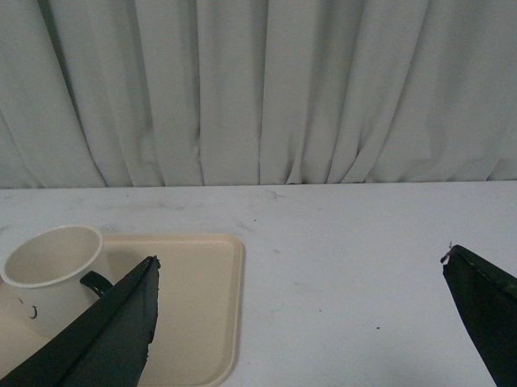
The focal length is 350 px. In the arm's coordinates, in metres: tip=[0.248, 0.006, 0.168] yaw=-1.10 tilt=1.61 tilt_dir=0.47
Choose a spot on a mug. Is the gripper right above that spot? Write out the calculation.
Mug: pixel (78, 279)
Going straight down, the gripper lands: below the image
Gap right in the image ≈ -0.185 m
Gap up in the image ≈ 0.173 m
Image right, in the arm's axes = (cos(yaw), sin(yaw)) = (cos(-1.10), sin(-1.10)) = (0.454, -0.891)
Image up, in the arm's axes = (-sin(yaw), cos(yaw)) = (0.891, 0.454)
Move = gap right * image right + gap up * image up = -0.185 * (0.454, -0.891) + 0.173 * (0.891, 0.454) = (0.070, 0.243) m
Target = tip + move = (0.248, 0.006) + (0.070, 0.243) = (0.318, 0.249) m
Length of the move = sqrt(0.070^2 + 0.243^2) = 0.253 m
Lined up (within 0.02 m)? 0.253 >= 0.02, so no
